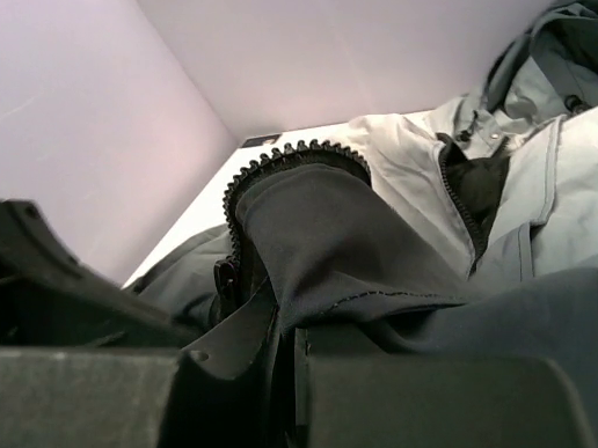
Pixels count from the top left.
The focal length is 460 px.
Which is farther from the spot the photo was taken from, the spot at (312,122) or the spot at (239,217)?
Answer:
The spot at (312,122)
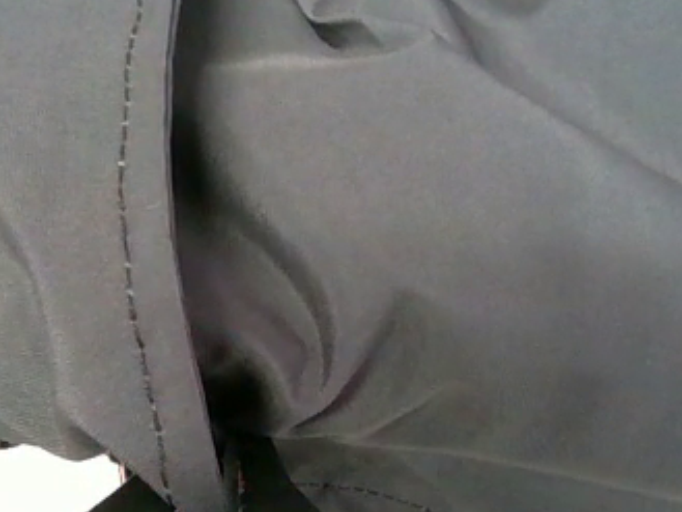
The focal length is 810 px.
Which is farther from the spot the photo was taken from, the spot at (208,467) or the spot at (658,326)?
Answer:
The spot at (658,326)
